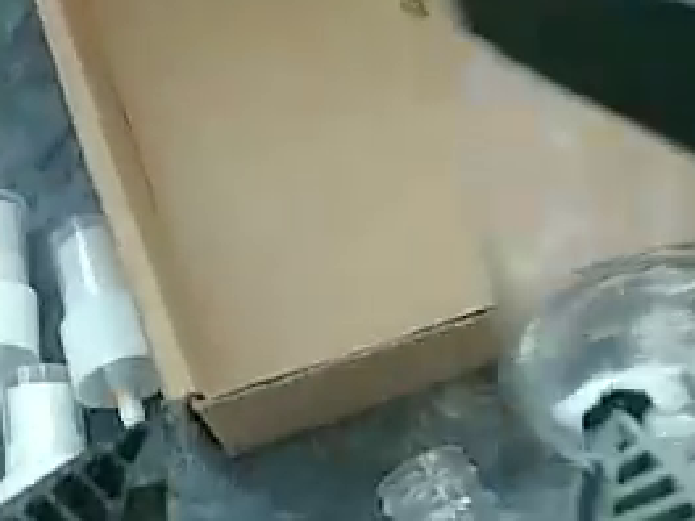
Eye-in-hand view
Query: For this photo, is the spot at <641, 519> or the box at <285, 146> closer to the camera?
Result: the spot at <641, 519>
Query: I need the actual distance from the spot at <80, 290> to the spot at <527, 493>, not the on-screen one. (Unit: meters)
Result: 0.104 meters
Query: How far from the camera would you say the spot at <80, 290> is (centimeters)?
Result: 25.9 centimeters
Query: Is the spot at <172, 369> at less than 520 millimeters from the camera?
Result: yes
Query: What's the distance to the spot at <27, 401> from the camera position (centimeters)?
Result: 25.2 centimeters
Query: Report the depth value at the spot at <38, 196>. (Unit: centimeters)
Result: 28.9 centimeters
